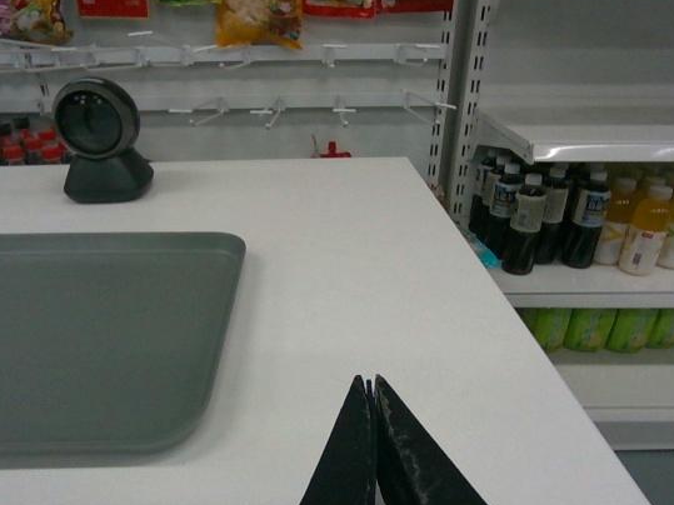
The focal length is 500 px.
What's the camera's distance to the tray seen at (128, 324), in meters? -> Its depth is about 0.374 m.
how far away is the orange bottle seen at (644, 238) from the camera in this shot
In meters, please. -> Around 1.017 m.
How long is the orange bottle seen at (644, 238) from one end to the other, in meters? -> 0.185 m end to end.
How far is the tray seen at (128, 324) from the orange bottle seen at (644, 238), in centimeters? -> That's roughly 103.9 cm.
